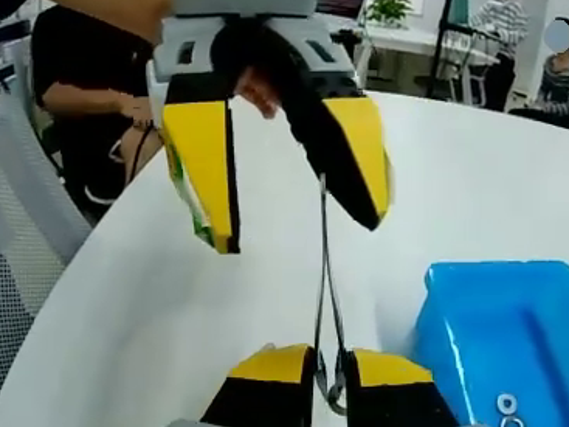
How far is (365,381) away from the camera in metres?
0.084

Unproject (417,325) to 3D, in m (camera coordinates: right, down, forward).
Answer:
(0.086, 0.075, 0.195)

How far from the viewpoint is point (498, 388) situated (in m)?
0.152

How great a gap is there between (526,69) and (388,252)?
14.757ft

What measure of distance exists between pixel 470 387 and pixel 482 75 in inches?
91.52

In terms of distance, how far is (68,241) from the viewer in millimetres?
264

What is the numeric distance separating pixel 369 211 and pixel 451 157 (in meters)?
0.376

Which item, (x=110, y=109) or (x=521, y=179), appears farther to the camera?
(x=110, y=109)

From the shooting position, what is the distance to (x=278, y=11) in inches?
5.88

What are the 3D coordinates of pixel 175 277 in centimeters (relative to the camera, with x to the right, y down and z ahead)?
(-8.5, 4.9, 24.0)

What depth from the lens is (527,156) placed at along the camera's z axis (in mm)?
429

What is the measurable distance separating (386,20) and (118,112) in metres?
2.707

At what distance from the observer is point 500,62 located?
5.554 ft

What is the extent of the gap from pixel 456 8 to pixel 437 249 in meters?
1.739

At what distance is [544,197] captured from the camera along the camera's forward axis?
33.0 centimetres

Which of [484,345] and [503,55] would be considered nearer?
[484,345]

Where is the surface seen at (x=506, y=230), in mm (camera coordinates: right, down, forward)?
(226, 20, 281)

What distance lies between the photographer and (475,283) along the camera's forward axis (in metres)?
0.178

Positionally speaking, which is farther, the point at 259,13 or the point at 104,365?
the point at 104,365

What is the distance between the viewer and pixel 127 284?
23.2 centimetres

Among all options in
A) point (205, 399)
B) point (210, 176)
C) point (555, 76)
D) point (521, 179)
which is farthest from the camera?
point (555, 76)

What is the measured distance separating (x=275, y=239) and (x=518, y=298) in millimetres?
201

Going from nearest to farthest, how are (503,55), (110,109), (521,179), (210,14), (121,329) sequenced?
(210,14)
(121,329)
(521,179)
(110,109)
(503,55)
